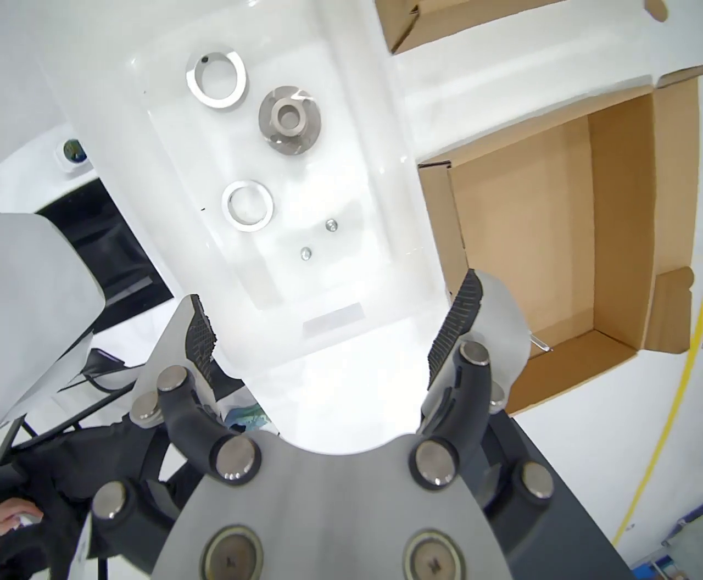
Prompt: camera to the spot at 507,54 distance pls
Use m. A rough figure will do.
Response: About 0.24 m.

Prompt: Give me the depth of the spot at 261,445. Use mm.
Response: About 61 mm.

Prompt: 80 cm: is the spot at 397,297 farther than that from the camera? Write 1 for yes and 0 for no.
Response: 0

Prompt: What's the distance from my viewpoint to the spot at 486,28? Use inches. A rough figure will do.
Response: About 9 in.

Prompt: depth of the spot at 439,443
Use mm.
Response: About 59 mm.

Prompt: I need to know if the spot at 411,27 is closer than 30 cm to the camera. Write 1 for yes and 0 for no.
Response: 1

